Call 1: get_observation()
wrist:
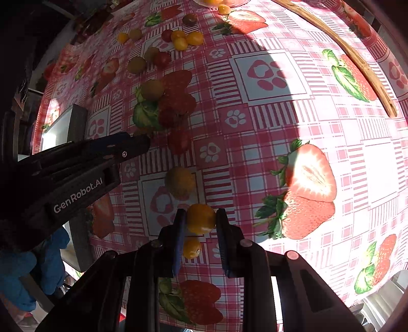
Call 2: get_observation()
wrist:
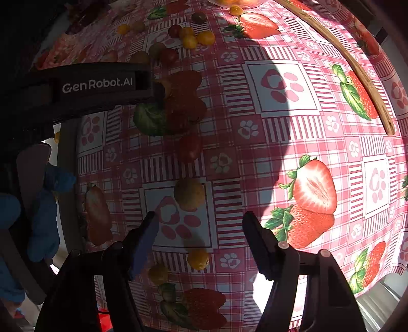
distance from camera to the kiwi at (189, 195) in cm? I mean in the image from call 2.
12.3
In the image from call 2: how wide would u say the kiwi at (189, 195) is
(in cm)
2.5
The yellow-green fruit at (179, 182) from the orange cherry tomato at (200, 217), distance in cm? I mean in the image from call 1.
3.6
